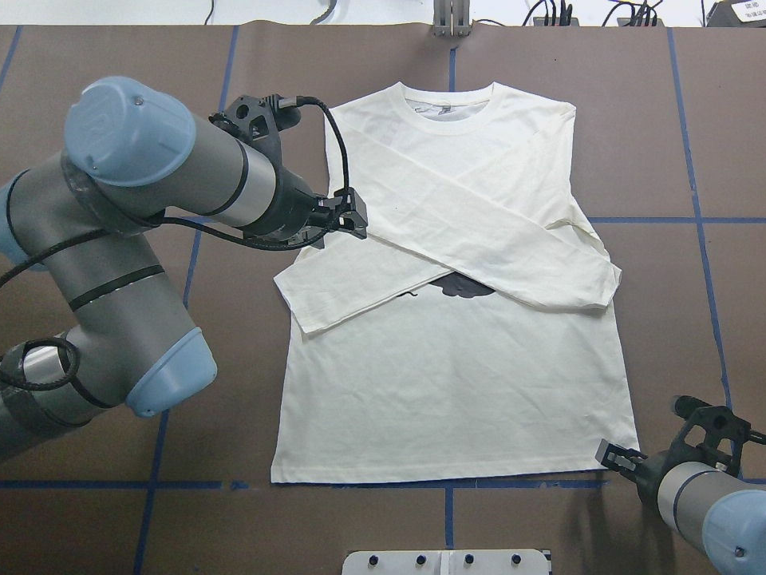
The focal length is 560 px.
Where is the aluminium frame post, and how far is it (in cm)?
(452, 18), 99.1 cm
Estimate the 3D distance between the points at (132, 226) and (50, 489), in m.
0.532
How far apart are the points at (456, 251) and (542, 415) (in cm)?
27.8
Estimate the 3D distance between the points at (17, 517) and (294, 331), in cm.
42.3
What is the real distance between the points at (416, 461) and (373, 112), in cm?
58.9
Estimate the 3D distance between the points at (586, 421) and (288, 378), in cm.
42.8
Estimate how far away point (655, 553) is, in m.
0.730
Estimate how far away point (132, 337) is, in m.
0.441
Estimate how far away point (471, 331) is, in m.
0.831
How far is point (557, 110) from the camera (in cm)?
96.5
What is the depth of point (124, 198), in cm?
42.1
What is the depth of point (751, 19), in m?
1.081
